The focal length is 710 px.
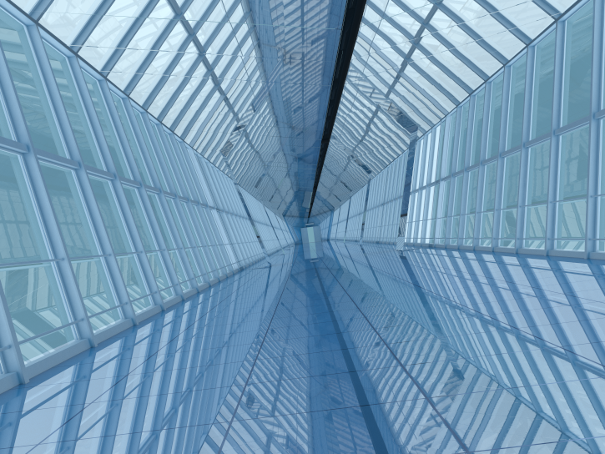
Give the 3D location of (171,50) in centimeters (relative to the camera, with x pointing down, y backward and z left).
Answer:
(-287, -1153, 220)

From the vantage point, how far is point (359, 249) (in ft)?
119

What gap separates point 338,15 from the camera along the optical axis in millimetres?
8982

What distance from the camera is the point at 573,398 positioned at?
3.73 metres

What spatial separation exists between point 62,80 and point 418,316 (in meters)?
26.3

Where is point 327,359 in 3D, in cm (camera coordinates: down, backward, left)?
(90, -563, -17)

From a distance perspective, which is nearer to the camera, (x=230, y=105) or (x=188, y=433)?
(x=188, y=433)

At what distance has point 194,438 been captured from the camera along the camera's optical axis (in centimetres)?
382

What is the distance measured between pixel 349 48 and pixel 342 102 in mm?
4258

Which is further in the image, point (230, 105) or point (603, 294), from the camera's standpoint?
point (230, 105)

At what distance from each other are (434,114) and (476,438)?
22.1 metres

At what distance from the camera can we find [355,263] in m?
21.0

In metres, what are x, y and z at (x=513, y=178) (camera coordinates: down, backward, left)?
(-2.10, -30.97, -8.87)

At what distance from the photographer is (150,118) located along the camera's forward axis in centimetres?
1921

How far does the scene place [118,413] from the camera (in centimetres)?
461

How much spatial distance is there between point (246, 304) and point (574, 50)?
2764 cm

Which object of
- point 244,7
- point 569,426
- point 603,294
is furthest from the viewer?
point 244,7

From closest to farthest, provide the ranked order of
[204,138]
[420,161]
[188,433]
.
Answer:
[188,433], [204,138], [420,161]

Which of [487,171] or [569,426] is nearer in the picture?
[569,426]

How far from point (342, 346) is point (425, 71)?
10.2 m

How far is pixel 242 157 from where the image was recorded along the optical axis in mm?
28416

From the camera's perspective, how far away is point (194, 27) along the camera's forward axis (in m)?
9.98

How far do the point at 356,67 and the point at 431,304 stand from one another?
5.31 meters
